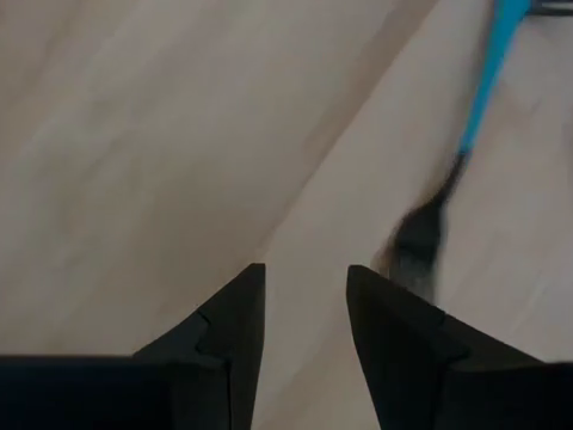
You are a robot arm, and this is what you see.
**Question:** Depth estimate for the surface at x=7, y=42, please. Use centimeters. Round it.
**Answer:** 13 centimeters.

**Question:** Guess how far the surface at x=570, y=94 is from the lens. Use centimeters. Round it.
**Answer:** 20 centimeters.

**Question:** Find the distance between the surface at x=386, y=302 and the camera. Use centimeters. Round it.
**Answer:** 8 centimeters.

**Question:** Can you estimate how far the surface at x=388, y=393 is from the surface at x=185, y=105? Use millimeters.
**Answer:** 118 millimeters.

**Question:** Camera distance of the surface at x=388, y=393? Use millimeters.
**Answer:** 79 millimeters.

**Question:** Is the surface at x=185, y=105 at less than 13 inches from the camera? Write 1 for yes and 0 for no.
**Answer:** 1

